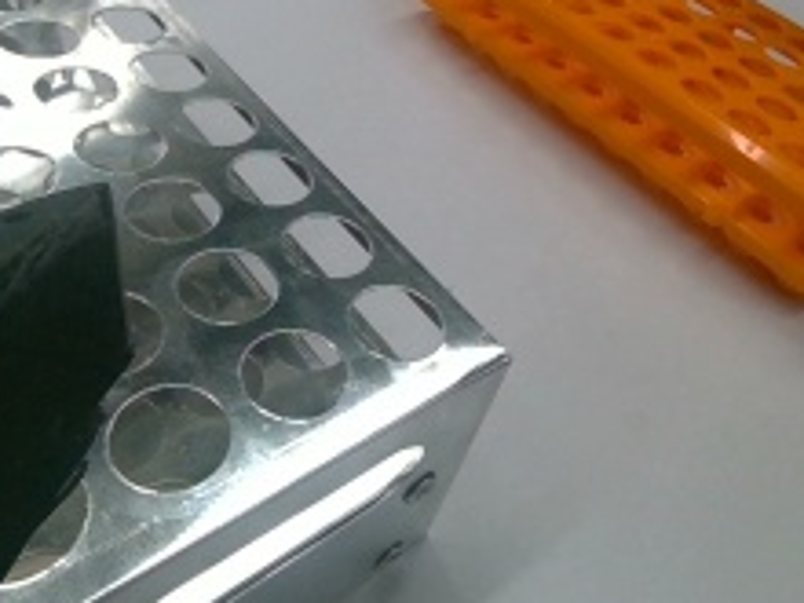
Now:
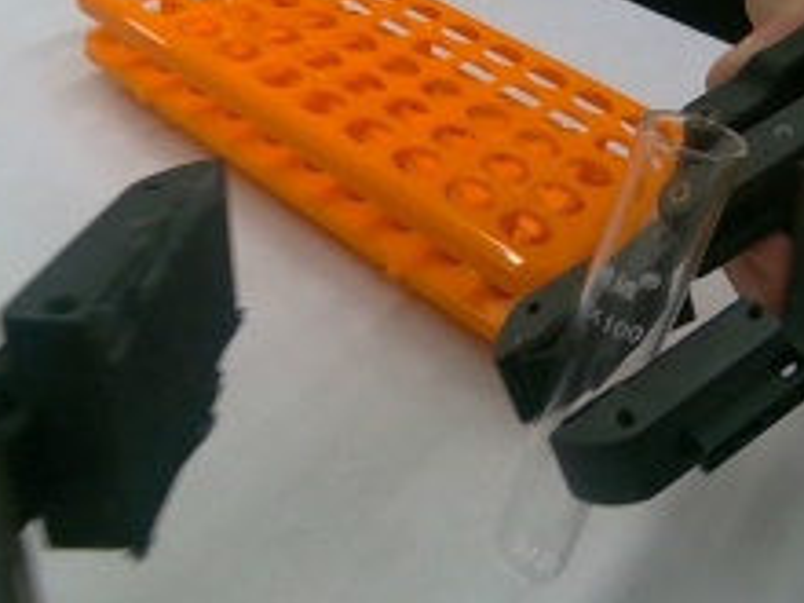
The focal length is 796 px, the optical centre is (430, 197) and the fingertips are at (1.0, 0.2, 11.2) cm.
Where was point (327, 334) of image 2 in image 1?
[638, 264]
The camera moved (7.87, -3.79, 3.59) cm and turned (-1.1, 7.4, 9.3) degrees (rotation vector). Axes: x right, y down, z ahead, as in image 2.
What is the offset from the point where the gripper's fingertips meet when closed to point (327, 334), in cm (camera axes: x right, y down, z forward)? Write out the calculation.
In image 1: (638, 264)
Lens distortion: small
Corrected for the turn = (638, 264) rotated by (1.1, -7.4, -9.3) degrees = (538, 222)
Disparity in x = 538 − 327 = 211 px
Pixels from centre = 538 − 430 = 108 px
Depth = (focal length × move right − pixels from centre × move ahead) ÷ disparity = (796 × 7.87 − 108 × 3.59) ÷ 211 = (6264.52 − 387.72) ÷ 211 = 5876.8 ÷ 211 = 27.9 cm
Right of the camera = (x − centre x) × depth ÷ focal length = (327 − 430) × 27.9 ÷ 796 = -3.6 cm
Down from the camera = (y − centre y) × depth ÷ focal length = (334 − 197) × 27.9 ÷ 796 = 4.8 cm
From the fingertips = (right, down, depth) − fingertips = (-3.6, 4.8, 27.9) − (1.0, 0.2, 11.2) = (-4.6, 4.6, 16.7) cm
Between the fingers? no
